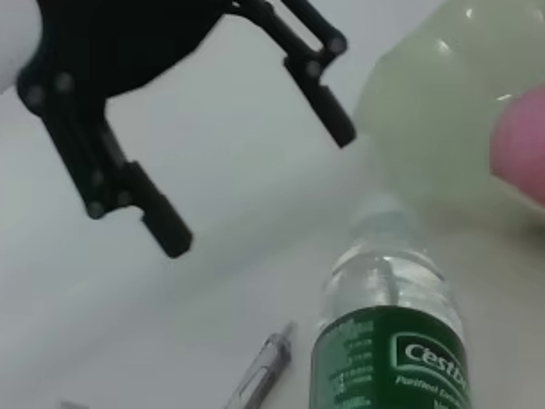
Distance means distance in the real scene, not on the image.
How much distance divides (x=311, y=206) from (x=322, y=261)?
5.1 centimetres

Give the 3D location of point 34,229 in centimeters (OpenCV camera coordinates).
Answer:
(-14.8, 1.6, 67.3)

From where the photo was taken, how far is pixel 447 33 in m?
0.56

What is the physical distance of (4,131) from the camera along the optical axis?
0.81 meters

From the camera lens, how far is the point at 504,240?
0.50 m

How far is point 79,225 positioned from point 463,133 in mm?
245

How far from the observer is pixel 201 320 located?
53.6cm

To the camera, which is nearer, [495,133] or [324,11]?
[495,133]

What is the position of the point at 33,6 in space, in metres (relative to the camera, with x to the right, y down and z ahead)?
(-0.195, -0.162, 0.877)

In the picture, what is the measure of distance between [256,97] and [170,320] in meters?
0.21

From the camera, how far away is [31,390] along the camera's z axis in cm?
54.3

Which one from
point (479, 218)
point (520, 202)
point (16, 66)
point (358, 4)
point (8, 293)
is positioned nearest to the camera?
point (520, 202)

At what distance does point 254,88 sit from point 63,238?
0.16 meters

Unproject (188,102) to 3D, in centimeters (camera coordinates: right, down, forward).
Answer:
(-5.7, -7.0, 73.4)

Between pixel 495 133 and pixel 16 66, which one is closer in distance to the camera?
pixel 495 133

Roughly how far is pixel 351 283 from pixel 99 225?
0.26 m

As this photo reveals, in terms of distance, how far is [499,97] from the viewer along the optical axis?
564 millimetres

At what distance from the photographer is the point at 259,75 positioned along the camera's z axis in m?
0.72

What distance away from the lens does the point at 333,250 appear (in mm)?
538

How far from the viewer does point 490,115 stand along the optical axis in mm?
558

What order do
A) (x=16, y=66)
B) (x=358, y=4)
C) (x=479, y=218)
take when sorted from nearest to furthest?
(x=479, y=218) → (x=358, y=4) → (x=16, y=66)

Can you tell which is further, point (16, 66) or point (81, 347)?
point (16, 66)
